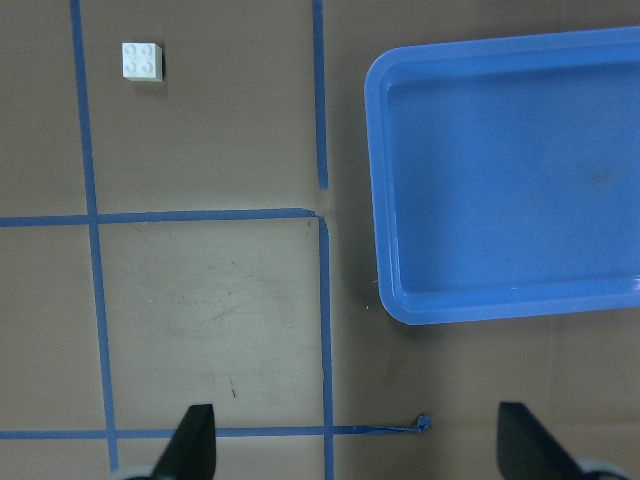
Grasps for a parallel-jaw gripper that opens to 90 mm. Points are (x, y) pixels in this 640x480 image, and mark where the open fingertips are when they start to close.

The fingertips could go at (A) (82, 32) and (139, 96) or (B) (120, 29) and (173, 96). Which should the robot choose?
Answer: B

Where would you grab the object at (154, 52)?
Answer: [[118, 63], [171, 64]]

